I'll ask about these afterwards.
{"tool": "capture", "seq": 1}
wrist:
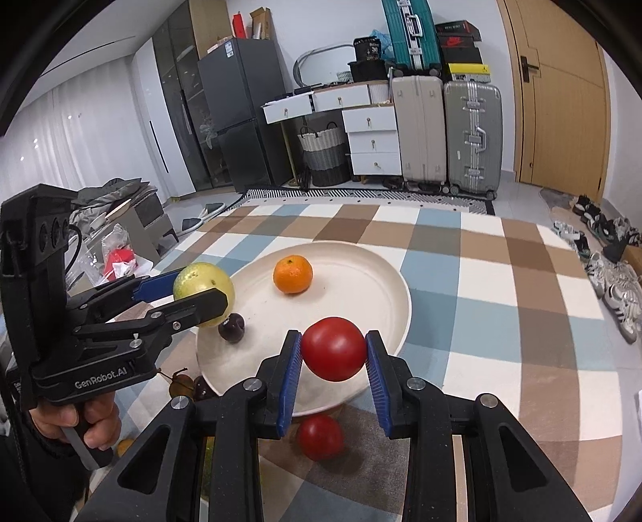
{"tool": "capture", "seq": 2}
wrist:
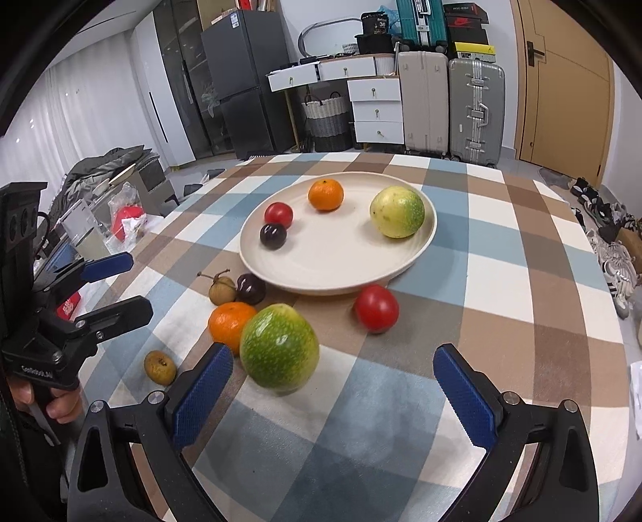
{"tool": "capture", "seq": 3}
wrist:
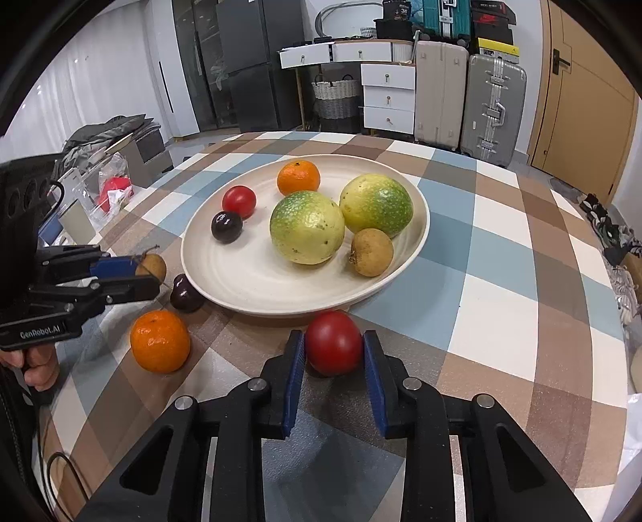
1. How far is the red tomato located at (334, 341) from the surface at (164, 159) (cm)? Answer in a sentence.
The direct distance between the red tomato located at (334, 341) and the surface at (164, 159) works out to 204.2 cm.
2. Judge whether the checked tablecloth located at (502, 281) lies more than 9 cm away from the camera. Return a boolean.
True
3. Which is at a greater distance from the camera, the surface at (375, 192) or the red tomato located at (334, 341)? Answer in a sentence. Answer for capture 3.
From the camera's viewpoint, the farther of the surface at (375, 192) and the red tomato located at (334, 341) is the surface at (375, 192).
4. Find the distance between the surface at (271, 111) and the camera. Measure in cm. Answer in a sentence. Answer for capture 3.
The distance between the camera and the surface at (271, 111) comes out to 171.4 cm.
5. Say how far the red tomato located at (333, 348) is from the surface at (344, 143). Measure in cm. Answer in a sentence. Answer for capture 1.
The straight-line distance between the red tomato located at (333, 348) and the surface at (344, 143) is 198.7 cm.
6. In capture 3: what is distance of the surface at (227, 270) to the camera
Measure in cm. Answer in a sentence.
The depth of the surface at (227, 270) is 18.9 cm.
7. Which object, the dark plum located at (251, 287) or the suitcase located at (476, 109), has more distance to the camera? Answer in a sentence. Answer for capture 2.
Between the dark plum located at (251, 287) and the suitcase located at (476, 109), the one lying at greater depth is the suitcase.
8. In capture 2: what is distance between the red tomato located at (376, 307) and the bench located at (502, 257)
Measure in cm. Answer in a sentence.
The segment joining the red tomato located at (376, 307) and the bench located at (502, 257) has a length of 16.0 cm.
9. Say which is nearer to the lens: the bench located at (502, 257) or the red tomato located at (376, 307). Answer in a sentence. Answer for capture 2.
From the camera's viewpoint, the closer of the bench located at (502, 257) and the red tomato located at (376, 307) is the red tomato.
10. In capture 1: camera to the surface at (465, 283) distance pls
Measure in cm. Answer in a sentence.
The z-distance from the camera to the surface at (465, 283) is 24.5 cm.
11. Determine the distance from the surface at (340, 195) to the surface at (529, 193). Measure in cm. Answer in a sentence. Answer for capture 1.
distance from the surface at (340, 195) to the surface at (529, 193) is roughly 156.1 cm
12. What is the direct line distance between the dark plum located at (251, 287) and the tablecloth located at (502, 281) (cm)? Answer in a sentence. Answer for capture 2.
The direct distance between the dark plum located at (251, 287) and the tablecloth located at (502, 281) works out to 23.6 cm.
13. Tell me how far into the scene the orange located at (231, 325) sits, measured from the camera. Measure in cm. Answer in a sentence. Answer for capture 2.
The range from the camera to the orange located at (231, 325) is 16.7 cm.
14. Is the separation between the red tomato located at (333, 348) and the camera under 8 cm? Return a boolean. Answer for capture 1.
False
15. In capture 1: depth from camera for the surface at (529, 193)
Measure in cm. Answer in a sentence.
The distance from the camera to the surface at (529, 193) is 142.3 cm.
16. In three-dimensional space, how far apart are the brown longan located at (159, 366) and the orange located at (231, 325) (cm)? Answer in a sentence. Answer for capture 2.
Between the brown longan located at (159, 366) and the orange located at (231, 325), the distance is 8.1 cm.
